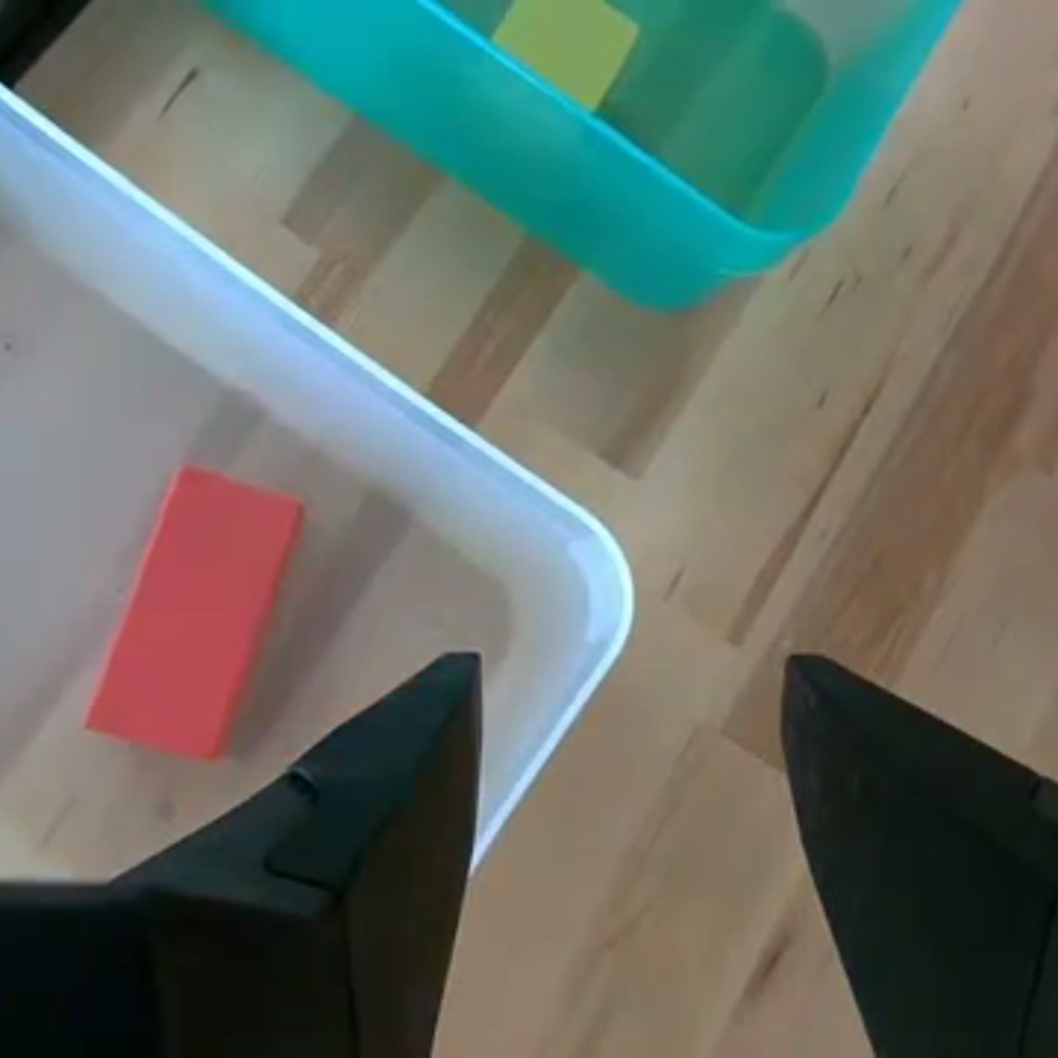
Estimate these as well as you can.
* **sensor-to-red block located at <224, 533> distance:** 0.21 metres
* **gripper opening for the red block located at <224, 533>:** 0.03 metres
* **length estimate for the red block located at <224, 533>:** 0.06 metres
